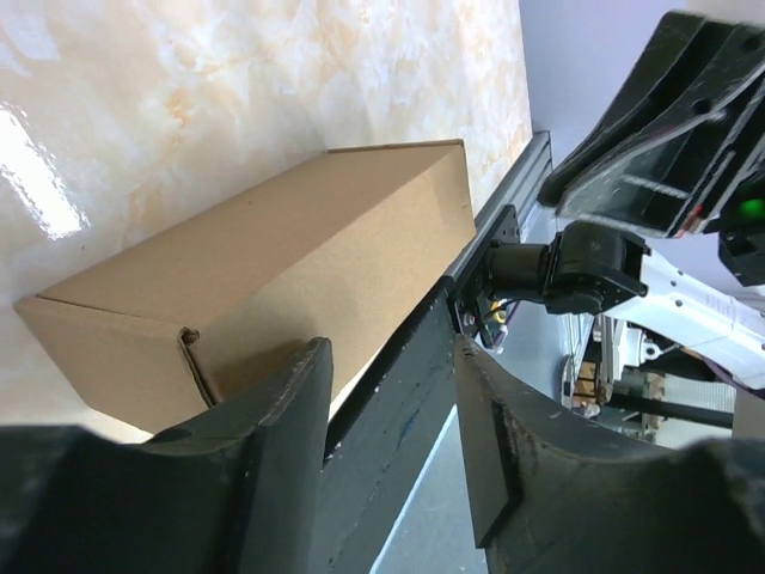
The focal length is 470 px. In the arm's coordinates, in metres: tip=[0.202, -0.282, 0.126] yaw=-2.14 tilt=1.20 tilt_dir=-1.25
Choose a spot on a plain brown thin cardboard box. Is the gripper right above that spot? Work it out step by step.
Plain brown thin cardboard box: at (330, 250)
Where the gripper would land: (179, 323)
Gap right in the image ≈ -0.001 m
Gap up in the image ≈ 0.031 m
Image right, in the arm's axes = (cos(yaw), sin(yaw)) = (cos(-2.14), sin(-2.14)) = (-0.539, -0.842)
Image up, in the arm's axes = (-sin(yaw), cos(yaw)) = (0.842, -0.539)
Move = gap right × image right + gap up × image up = -0.001 × (-0.539, -0.842) + 0.031 × (0.842, -0.539) = (0.027, -0.016) m
Goal = tip + move = (0.202, -0.282) + (0.027, -0.016) = (0.229, -0.298) m
Length of the move = √(0.027² + (-0.016)²) = 0.031 m
Lined up (within 0.02 m)? 0.031 ≥ 0.02, so no
